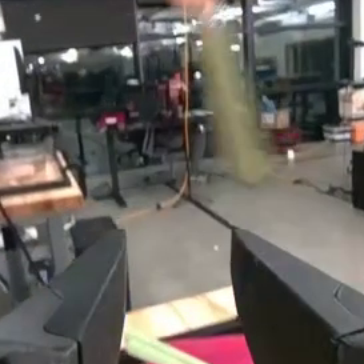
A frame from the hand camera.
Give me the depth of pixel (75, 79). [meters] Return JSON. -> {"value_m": 4.14}
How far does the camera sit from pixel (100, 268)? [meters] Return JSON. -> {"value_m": 0.08}
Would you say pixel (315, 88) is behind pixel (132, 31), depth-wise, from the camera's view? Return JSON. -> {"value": true}
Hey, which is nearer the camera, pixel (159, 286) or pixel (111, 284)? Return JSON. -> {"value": "pixel (111, 284)"}
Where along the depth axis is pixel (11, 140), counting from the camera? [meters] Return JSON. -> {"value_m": 2.30}
